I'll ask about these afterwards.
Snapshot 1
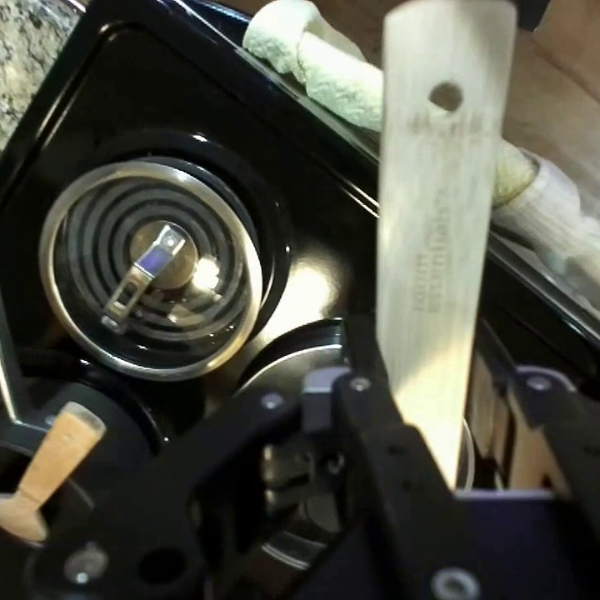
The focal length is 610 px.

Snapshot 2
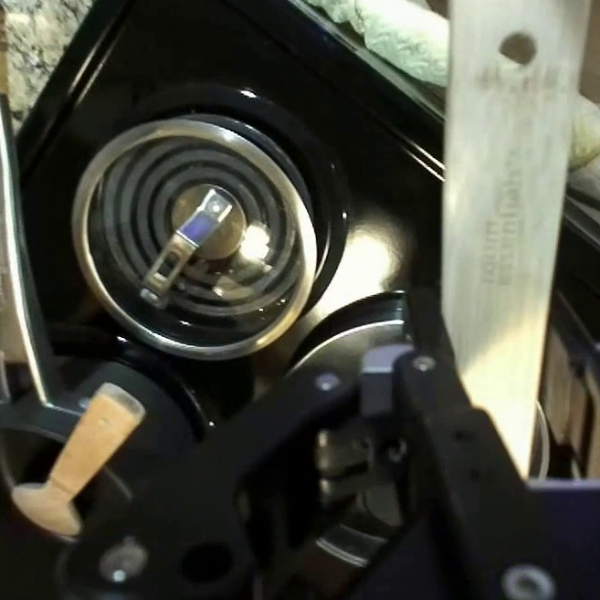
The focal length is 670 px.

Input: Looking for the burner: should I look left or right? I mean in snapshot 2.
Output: Left.
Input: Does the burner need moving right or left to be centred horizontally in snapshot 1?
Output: Right.
